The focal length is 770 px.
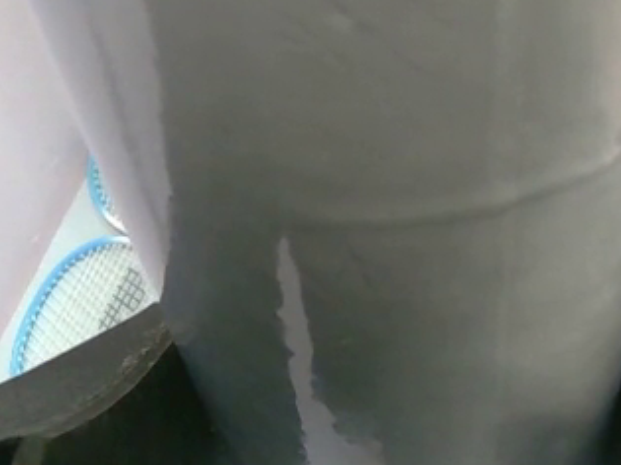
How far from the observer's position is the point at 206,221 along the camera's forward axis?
0.07 metres

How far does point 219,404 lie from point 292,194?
0.152ft

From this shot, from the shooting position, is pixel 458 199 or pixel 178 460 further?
pixel 178 460

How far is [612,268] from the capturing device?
0.08 metres

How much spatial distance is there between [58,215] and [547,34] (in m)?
0.73

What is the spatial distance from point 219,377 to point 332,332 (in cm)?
2.4

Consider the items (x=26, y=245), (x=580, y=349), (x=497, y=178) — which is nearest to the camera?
(x=497, y=178)

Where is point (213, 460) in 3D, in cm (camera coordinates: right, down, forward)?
(-1.4, 3.4, 12.1)

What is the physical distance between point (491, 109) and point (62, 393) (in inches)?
2.20

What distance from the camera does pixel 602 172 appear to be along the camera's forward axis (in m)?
0.07

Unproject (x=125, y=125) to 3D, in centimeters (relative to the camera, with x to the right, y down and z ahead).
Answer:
(-1.6, -0.9, 7.0)

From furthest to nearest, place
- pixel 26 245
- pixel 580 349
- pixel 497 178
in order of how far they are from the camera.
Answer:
pixel 26 245 > pixel 580 349 > pixel 497 178

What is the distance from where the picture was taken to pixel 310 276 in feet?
0.24

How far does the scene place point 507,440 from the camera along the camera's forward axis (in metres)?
0.09

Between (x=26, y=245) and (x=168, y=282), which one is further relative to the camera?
(x=26, y=245)

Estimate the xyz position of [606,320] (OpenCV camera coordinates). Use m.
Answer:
(0.034, 0.010, 0.085)

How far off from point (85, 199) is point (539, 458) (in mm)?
669

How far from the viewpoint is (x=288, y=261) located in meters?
0.07

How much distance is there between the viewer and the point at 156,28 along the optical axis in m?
0.06

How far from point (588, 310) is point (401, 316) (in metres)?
0.02

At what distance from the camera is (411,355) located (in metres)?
0.08

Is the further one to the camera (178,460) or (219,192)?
(178,460)

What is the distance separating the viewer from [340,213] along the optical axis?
0.220 feet
